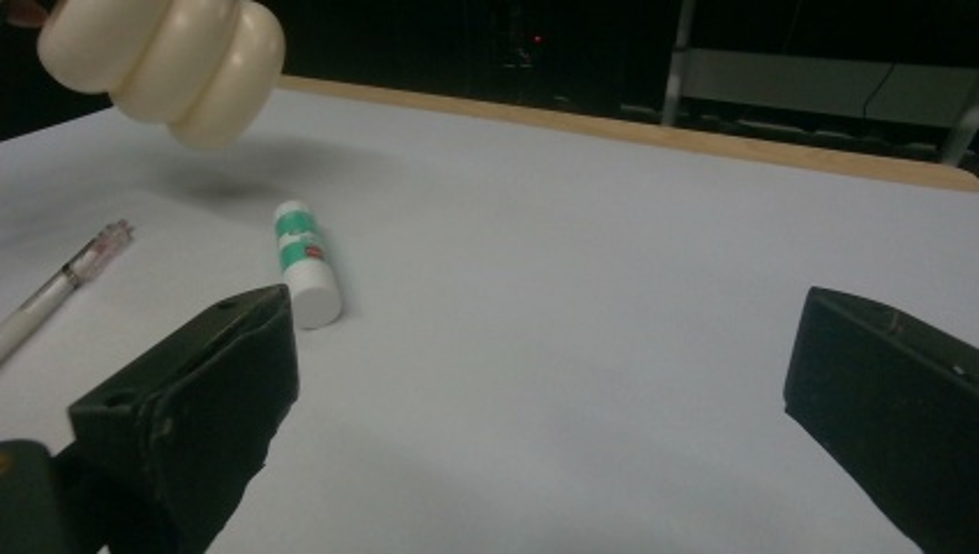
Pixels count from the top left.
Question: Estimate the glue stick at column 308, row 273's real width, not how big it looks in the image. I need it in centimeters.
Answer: About 2.1 centimeters

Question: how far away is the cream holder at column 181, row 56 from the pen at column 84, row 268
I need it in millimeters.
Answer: About 136 millimeters

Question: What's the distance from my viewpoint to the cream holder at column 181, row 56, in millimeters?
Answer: About 268 millimeters

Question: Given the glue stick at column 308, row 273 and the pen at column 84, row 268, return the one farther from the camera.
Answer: The pen

